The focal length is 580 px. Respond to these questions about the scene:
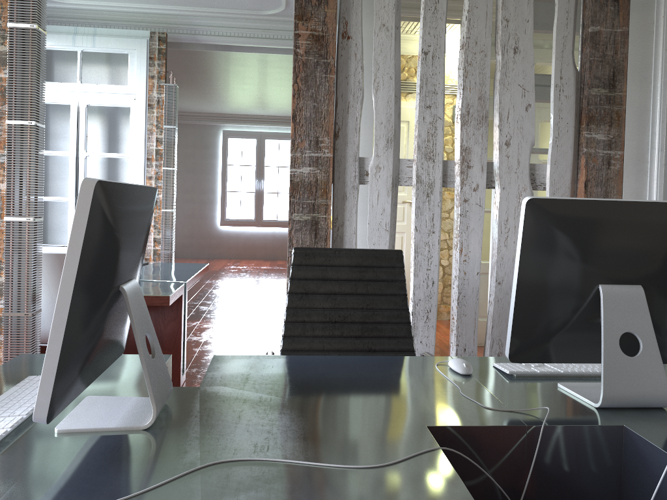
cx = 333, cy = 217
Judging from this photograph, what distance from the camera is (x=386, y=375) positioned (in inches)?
60.4

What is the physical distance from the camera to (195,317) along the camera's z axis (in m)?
5.88

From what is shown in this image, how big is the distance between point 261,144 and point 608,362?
11.0 m

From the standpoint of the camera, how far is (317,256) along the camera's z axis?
2129 mm

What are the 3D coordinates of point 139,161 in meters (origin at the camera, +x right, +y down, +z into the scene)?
(-1.85, -0.53, 5.48)

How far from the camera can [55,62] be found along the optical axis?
5.74 m

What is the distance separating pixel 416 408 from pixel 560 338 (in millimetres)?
412

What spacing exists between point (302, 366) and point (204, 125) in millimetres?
10943

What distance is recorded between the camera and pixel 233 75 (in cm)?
823

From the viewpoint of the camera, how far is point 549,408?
126cm

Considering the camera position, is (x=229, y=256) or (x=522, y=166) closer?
(x=522, y=166)

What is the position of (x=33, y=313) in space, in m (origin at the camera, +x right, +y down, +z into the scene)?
(-1.26, 0.40, 2.41)

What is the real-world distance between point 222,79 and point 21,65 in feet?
20.7

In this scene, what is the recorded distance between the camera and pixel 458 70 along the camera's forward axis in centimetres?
252

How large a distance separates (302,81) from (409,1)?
2793 millimetres

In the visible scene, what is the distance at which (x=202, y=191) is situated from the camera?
1199cm

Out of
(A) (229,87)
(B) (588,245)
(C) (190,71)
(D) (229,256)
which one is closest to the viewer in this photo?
(B) (588,245)

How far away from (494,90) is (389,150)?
1.77ft

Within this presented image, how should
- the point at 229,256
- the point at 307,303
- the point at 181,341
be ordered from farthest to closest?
the point at 229,256, the point at 181,341, the point at 307,303

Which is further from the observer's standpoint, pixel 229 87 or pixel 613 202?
pixel 229 87

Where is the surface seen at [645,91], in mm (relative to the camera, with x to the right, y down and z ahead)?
(1373, -555, 2535)

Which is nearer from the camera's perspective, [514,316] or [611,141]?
[514,316]

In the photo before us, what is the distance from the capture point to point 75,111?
17.8 feet
